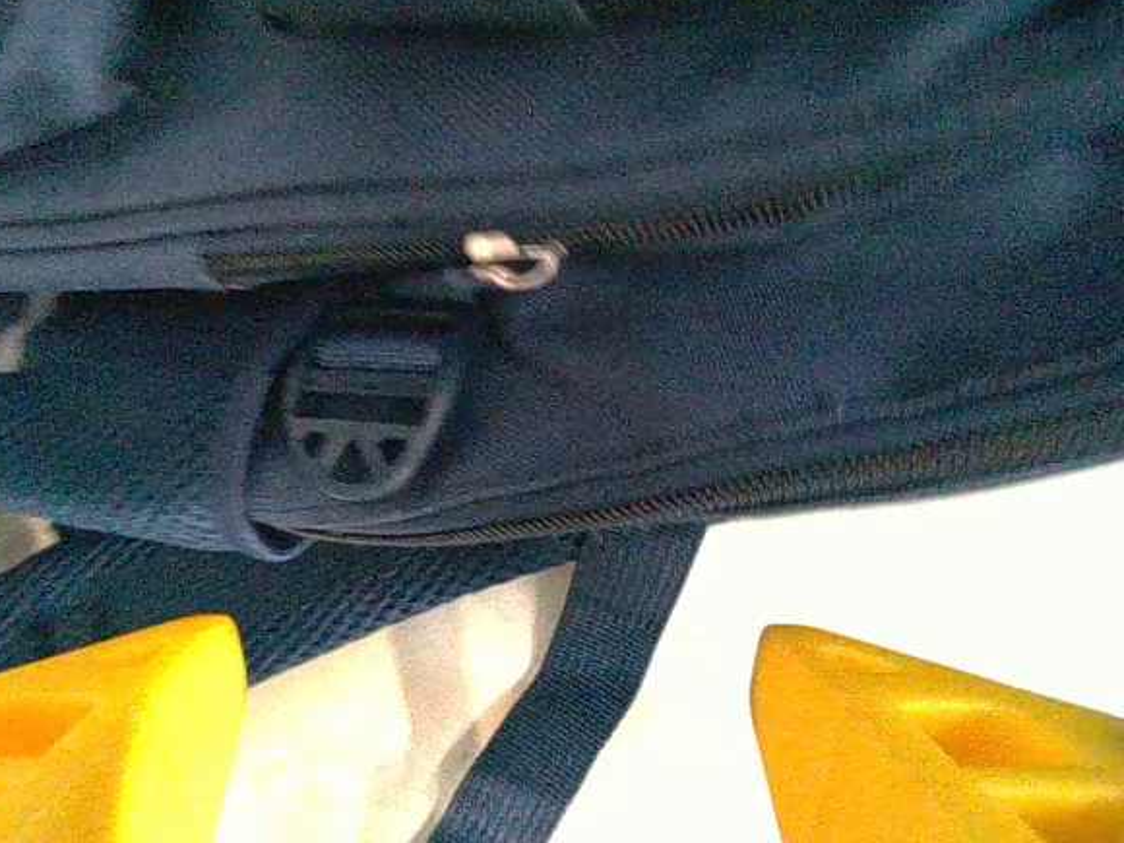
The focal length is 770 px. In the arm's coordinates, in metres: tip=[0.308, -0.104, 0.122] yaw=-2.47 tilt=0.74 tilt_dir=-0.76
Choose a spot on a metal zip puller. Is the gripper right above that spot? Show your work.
Metal zip puller: at (510, 266)
Spot straight below the gripper: (546, 629)
Offset right in the image ≈ 0.001 m
Offset up in the image ≈ 0.057 m
Image right, in the arm's axes = (cos(yaw), sin(yaw)) = (cos(-2.47), sin(-2.47)) = (-0.783, -0.622)
Image up, in the arm's axes = (-sin(yaw), cos(yaw)) = (0.622, -0.783)
Move = offset right * image right + offset up * image up = 0.001 * (-0.783, -0.622) + 0.057 * (0.622, -0.783) = (0.035, -0.045) m
Goal = tip + move = (0.308, -0.104) + (0.035, -0.045) = (0.343, -0.149) m
Distance to move = sqrt(0.035^2 + (-0.045)^2) = 0.057 m
Lined up (within 0.02 m)? 0.057 >= 0.02, so no
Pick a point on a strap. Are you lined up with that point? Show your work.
Strap: at (514, 795)
Spot straight below the gripper: (546, 629)
Offset right in the image ≈ -0.008 m
Offset up in the image ≈ -0.039 m
Image right, in the arm's axes = (cos(yaw), sin(yaw)) = (cos(-2.47), sin(-2.47)) = (-0.783, -0.622)
Image up, in the arm's axes = (-sin(yaw), cos(yaw)) = (0.622, -0.783)
Move = offset right * image right + offset up * image up = -0.008 * (-0.783, -0.622) + (-0.039) * (0.622, -0.783) = (-0.018, 0.036) m
Goal = tip + move = (0.308, -0.104) + (-0.018, 0.036) = (0.290, -0.068) m
Distance to move = sqrt((-0.018)^2 + 0.036^2) = 0.040 m
Lined up (within 0.02 m)? 0.040 >= 0.02, so no
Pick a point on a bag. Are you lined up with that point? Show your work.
Bag: at (493, 347)
Spot straight below the gripper: (546, 629)
Offset right in the image ≈ -0.004 m
Offset up in the image ≈ 0.048 m
Image right, in the arm's axes = (cos(yaw), sin(yaw)) = (cos(-2.47), sin(-2.47)) = (-0.783, -0.622)
Image up, in the arm's axes = (-sin(yaw), cos(yaw)) = (0.622, -0.783)
Move = offset right * image right + offset up * image up = -0.004 * (-0.783, -0.622) + 0.048 * (0.622, -0.783) = (0.033, -0.035) m
Goal = tip + move = (0.308, -0.104) + (0.033, -0.035) = (0.341, -0.139) m
Distance to move = sqrt(0.033^2 + (-0.035)^2) = 0.048 m
Lined up (within 0.02 m)? 0.048 >= 0.02, so no
